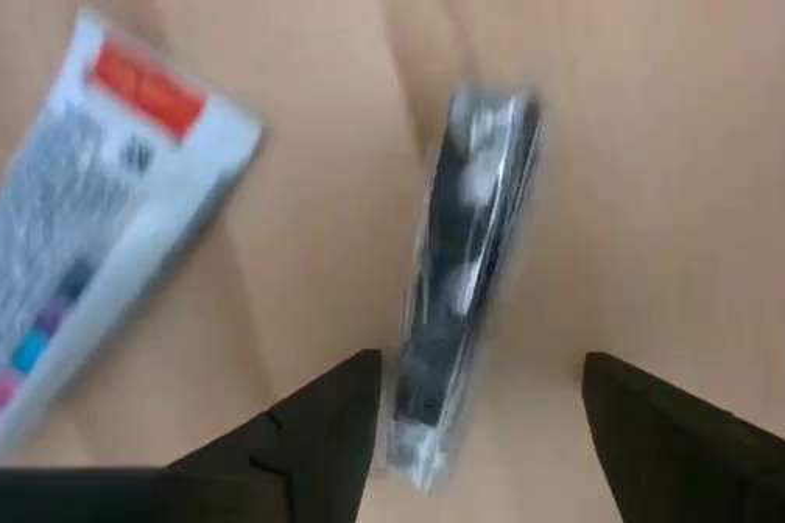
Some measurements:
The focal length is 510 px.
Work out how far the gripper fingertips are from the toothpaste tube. 87 millimetres
